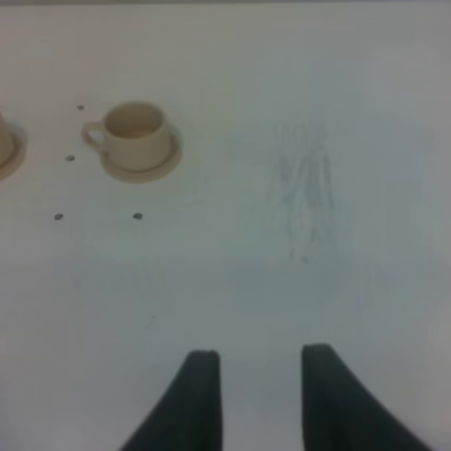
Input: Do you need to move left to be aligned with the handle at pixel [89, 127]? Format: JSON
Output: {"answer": true}
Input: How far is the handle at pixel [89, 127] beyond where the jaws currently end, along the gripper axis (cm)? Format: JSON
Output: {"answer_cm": 41.0}
